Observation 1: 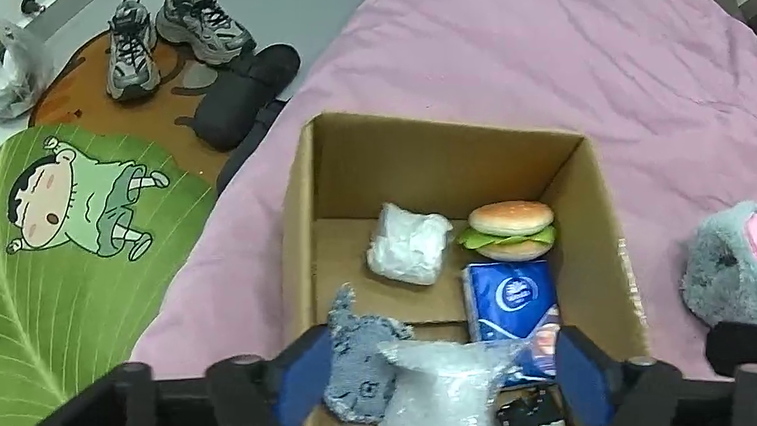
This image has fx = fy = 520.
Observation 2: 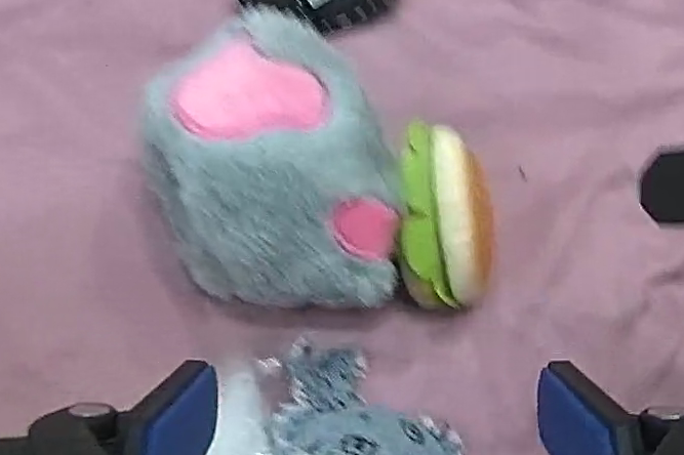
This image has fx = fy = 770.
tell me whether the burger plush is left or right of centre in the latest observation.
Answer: right
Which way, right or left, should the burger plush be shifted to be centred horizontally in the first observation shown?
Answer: left
